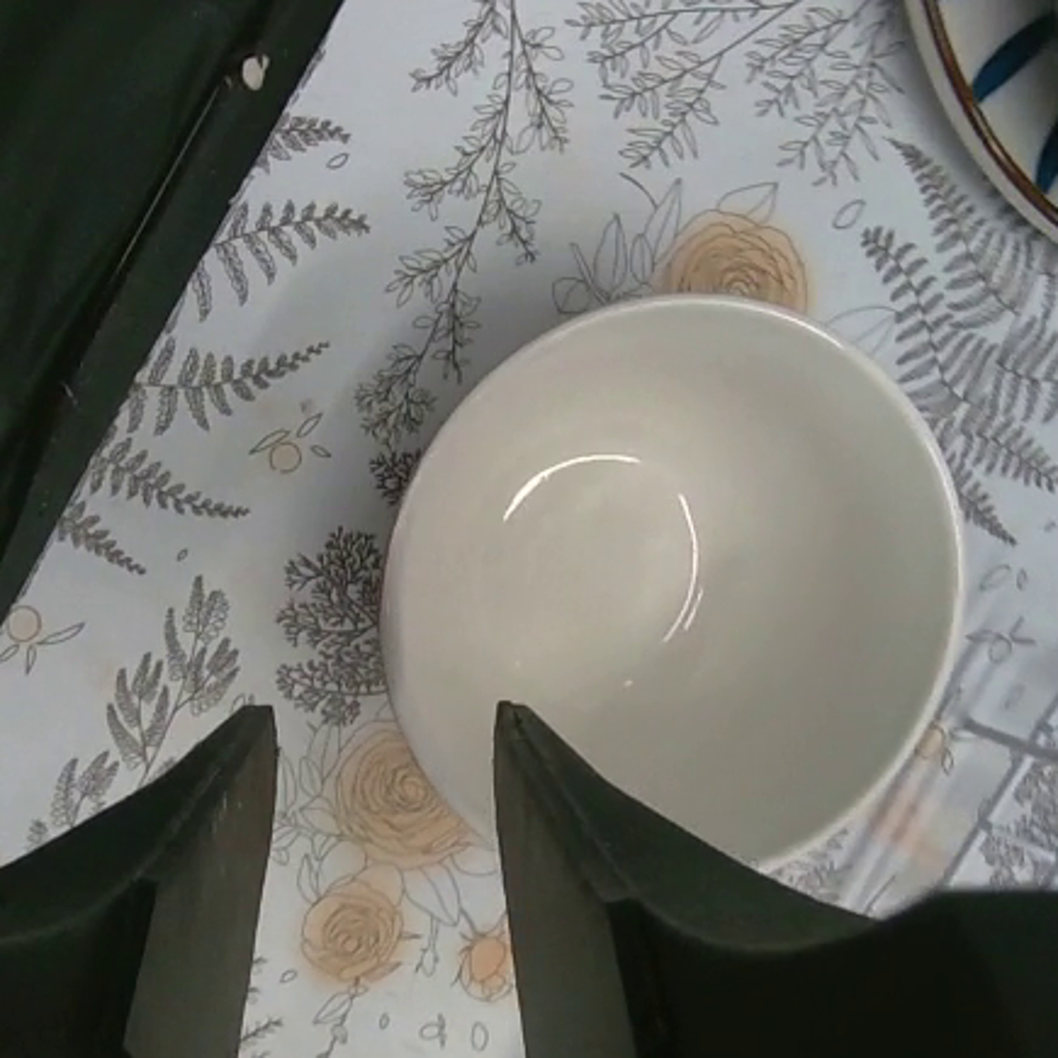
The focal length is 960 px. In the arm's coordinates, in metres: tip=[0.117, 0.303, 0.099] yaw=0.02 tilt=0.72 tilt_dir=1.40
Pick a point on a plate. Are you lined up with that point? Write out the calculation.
Plate: at (991, 54)
Where the gripper would land, going straight down: (329, 612)
Error right in the picture ≈ 0.154 m
Error up in the picture ≈ 0.130 m
Picture right, in the arm's axes = (cos(yaw), sin(yaw)) = (cos(0.02), sin(0.02)) = (1.000, 0.020)
Picture up, in the arm's axes = (-sin(yaw), cos(yaw)) = (-0.020, 1.000)
Move = error right × picture right + error up × picture up = 0.154 × (1.000, 0.020) + 0.130 × (-0.020, 1.000) = (0.151, 0.133) m
New position = tip + move = (0.117, 0.303) + (0.151, 0.133) = (0.268, 0.436) m
Length of the move = √(0.151² + 0.133²) = 0.201 m
Lined up (within 0.02 m)? 0.201 ≥ 0.02, so no
